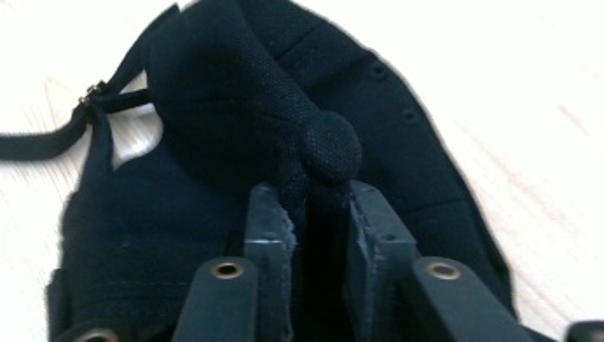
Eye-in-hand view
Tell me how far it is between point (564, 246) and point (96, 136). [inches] 9.0 in.
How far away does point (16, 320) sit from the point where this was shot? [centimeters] 13.8 cm.
